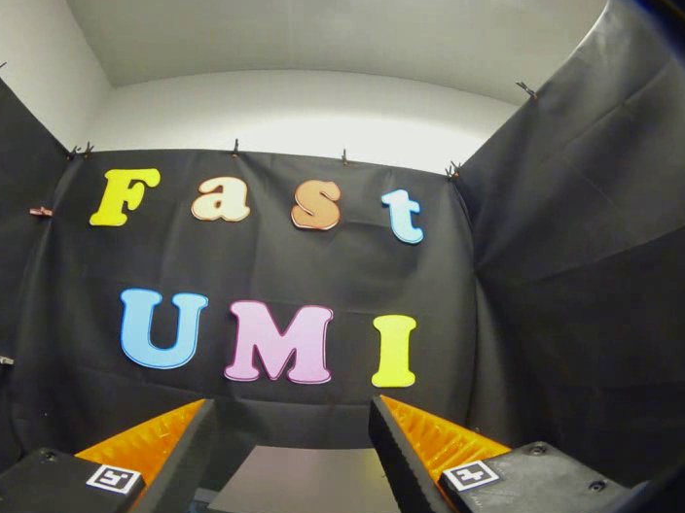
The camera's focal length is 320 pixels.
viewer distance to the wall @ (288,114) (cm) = 168.6
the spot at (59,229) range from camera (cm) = 94.3
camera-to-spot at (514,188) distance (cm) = 101.4
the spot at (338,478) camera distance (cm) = 38.8
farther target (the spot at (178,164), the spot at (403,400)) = spot at (178,164)
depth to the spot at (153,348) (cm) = 87.7
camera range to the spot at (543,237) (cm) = 85.0
